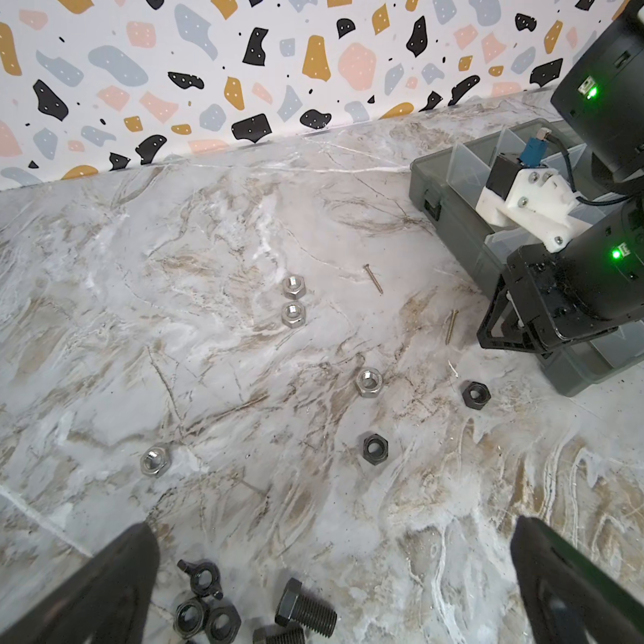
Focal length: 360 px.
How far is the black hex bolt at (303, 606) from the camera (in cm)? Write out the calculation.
Real span ≈ 4.1 cm
Edge pixels: (280, 600), (337, 616)
Apparent span = √((337 − 280)² + (616 − 600)²) = 59 px
Distance = focal length × real span / apparent span = 360 × 4.1 / 59 = 25.0 cm
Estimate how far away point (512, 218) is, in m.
0.280
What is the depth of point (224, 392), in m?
0.346
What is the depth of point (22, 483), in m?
0.309
